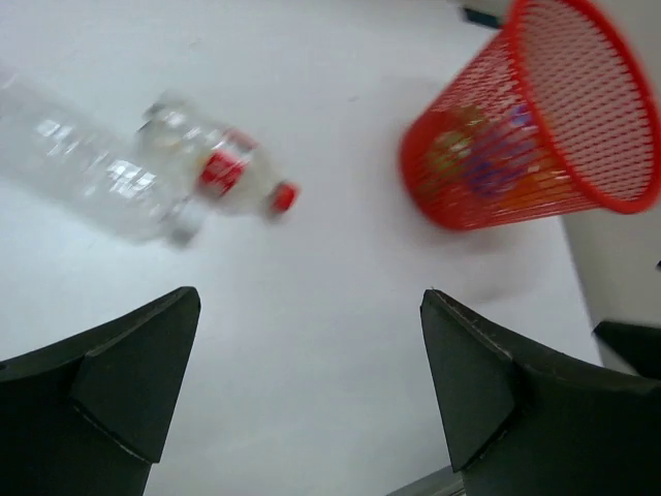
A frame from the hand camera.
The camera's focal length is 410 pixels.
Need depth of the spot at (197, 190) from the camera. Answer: 16.4 in
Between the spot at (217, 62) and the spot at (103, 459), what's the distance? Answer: 18.1 in
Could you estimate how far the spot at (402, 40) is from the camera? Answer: 24.1 in
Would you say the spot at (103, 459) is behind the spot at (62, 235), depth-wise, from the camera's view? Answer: Nope
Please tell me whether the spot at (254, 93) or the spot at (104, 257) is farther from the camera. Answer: The spot at (254, 93)
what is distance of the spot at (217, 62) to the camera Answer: 18.1 in
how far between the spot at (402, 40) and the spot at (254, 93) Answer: 11.0 in
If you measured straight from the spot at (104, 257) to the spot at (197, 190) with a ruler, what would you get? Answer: 4.3 in
